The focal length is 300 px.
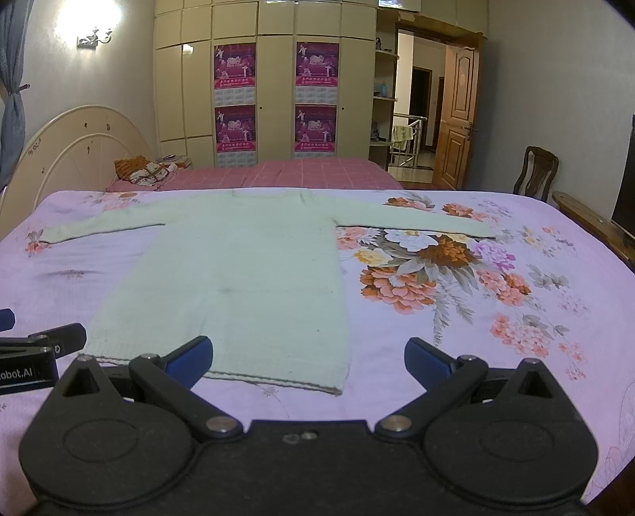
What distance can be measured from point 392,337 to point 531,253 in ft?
1.457

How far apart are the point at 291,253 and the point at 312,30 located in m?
2.642

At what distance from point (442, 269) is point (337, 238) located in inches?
8.19

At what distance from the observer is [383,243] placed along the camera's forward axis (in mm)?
554

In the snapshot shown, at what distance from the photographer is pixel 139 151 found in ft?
6.600

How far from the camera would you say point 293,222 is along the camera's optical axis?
0.609m

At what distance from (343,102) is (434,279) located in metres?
2.614

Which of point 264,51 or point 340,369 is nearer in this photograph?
point 340,369

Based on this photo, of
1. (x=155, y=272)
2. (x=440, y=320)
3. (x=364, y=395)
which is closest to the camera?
(x=364, y=395)

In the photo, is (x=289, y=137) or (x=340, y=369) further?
(x=289, y=137)

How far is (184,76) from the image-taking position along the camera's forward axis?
6.980 ft

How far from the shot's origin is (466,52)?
222.0cm

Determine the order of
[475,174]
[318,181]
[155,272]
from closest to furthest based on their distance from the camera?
[155,272]
[318,181]
[475,174]

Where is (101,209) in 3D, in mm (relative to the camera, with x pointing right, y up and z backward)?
(-592, 173, -653)

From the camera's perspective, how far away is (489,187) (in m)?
2.712

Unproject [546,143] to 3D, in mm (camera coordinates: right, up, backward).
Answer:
(1918, 1063, -1720)

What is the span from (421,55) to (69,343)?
635.4 centimetres

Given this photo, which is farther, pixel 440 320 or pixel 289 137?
pixel 289 137

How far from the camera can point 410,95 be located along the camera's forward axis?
4.894 metres

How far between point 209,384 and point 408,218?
547mm

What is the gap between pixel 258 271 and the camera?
46.1 centimetres

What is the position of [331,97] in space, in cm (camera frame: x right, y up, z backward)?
(15.7, 164.8, -245.6)

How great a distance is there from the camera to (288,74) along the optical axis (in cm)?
227.6
